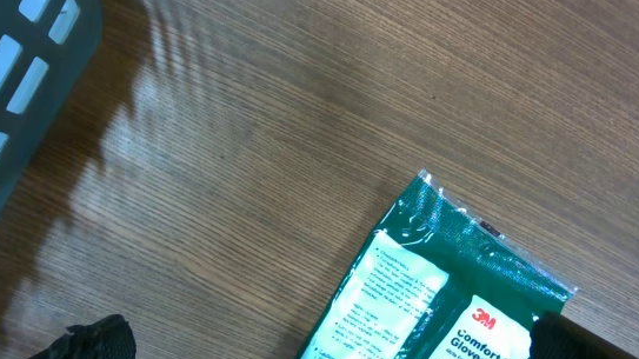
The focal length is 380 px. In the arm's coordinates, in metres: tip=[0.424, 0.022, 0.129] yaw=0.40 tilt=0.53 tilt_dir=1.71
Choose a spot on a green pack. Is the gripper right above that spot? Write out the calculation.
Green pack: pixel (417, 346)
Spot straight below the gripper: (296, 268)
Gap right in the image ~ 0.074 m
Gap up in the image ~ -0.046 m
Image right, in the arm's axes = (cos(yaw), sin(yaw)) = (cos(0.40), sin(0.40)) = (0.921, 0.389)
Image up, in the arm's axes = (-sin(yaw), cos(yaw)) = (-0.389, 0.921)
Move = gap right * image right + gap up * image up = 0.074 * (0.921, 0.389) + (-0.046) * (-0.389, 0.921) = (0.086, -0.014) m
Target = tip + move = (0.424, 0.022) + (0.086, -0.014) = (0.510, 0.008) m
Length of the move = sqrt(0.086**2 + (-0.014)**2) = 0.087 m
Lined up (within 0.02 m)? 0.087 >= 0.02, so no
